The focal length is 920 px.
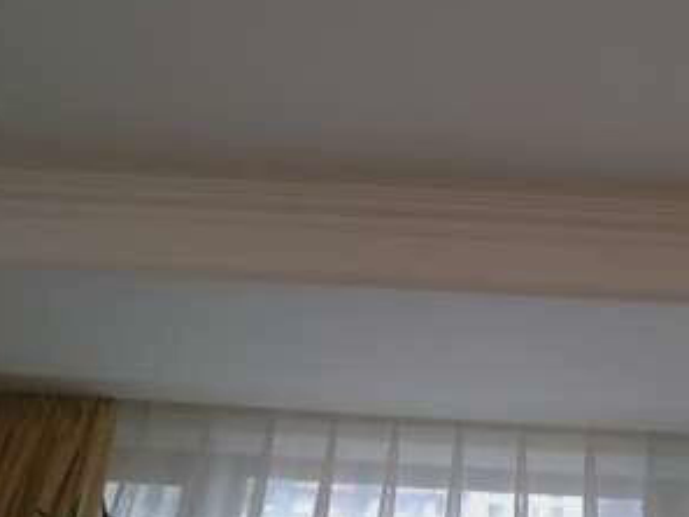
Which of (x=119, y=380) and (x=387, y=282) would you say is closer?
(x=387, y=282)

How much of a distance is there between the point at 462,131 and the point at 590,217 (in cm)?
33.7

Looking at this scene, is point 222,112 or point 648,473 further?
point 648,473

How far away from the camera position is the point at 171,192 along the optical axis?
6.821ft

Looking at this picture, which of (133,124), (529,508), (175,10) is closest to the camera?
(175,10)

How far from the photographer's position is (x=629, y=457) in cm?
255.9

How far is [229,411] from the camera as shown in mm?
2762

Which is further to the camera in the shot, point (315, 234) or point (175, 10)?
point (315, 234)

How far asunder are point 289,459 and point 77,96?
1.221m

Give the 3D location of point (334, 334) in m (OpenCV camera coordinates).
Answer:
(-0.020, 0.177, 2.151)

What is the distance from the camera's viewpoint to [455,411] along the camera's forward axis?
248.5cm

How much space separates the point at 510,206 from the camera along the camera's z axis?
196.0cm

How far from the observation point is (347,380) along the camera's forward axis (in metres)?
2.374

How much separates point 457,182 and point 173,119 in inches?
23.37

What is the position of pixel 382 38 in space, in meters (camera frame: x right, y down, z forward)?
(0.074, -0.388, 1.685)

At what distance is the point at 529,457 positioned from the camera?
2591mm

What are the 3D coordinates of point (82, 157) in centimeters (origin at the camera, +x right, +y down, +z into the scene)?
(-55.1, -21.1, 209.2)

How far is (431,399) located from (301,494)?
50.2cm

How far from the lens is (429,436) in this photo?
2662 mm

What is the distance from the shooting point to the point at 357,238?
198.0 cm

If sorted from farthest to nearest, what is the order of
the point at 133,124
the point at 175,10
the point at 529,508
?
the point at 529,508, the point at 133,124, the point at 175,10

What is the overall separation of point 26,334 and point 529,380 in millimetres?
1232

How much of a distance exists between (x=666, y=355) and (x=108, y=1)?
4.469 feet
